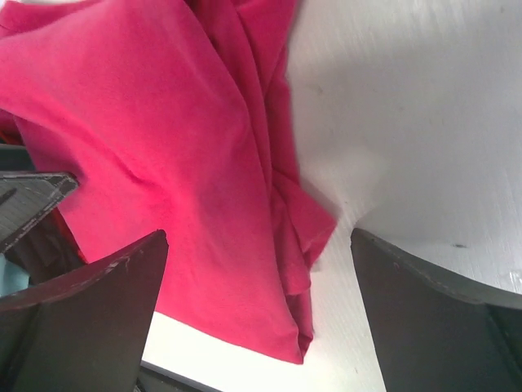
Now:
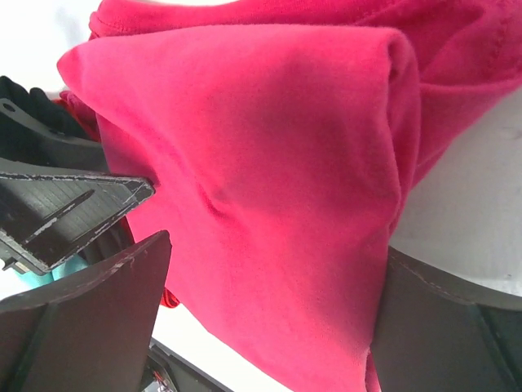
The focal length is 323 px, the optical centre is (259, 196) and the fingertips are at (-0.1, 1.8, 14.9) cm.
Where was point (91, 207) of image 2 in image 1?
[16, 205]
